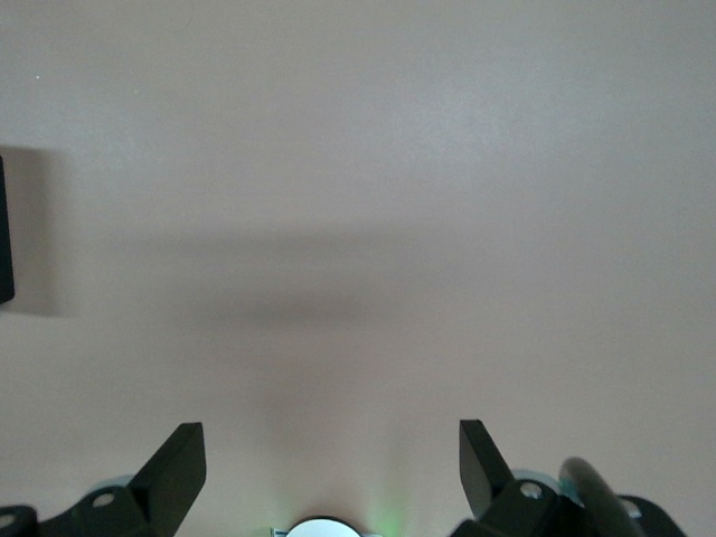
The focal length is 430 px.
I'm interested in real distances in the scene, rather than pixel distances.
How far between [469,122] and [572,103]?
0.13 metres

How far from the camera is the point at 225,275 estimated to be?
2.073 feet

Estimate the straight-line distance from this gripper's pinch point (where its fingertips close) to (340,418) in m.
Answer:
0.53

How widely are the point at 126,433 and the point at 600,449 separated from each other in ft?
2.45

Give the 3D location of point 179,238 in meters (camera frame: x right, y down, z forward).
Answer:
(-0.262, -0.045, 0.625)

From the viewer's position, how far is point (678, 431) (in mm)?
627

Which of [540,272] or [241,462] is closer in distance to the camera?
[540,272]

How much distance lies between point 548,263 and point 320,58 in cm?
40.6

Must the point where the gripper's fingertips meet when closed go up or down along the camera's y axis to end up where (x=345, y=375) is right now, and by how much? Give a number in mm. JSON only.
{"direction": "down", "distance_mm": 98}

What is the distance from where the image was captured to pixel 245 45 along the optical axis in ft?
1.83

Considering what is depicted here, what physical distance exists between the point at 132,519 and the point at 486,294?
559 mm

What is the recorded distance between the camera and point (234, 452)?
0.70 metres

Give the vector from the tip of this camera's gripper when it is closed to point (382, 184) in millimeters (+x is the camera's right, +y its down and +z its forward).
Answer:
(39, -176, 420)

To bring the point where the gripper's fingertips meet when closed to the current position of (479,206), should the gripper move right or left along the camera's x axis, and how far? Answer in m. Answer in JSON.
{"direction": "right", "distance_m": 0.169}

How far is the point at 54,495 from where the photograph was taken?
2.458 feet

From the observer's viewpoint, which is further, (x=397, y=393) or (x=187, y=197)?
(x=397, y=393)

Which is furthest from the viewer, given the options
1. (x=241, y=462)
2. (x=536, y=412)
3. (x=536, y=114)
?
(x=241, y=462)

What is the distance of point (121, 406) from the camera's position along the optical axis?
69.8cm

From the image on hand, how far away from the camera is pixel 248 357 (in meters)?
0.66

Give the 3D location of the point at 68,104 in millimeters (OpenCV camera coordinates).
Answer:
(-405, -230, 594)

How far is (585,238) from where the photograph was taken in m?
0.58

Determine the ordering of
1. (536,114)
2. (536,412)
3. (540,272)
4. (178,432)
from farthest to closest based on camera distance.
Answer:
(536,412) → (540,272) → (536,114) → (178,432)

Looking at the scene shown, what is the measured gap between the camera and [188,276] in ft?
2.09

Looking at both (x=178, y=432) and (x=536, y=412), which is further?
(x=536, y=412)

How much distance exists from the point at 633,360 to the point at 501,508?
2.047 ft

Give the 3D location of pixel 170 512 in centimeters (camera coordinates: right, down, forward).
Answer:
(-5.5, 7.0, 12.3)

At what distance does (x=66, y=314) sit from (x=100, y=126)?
29.4 centimetres
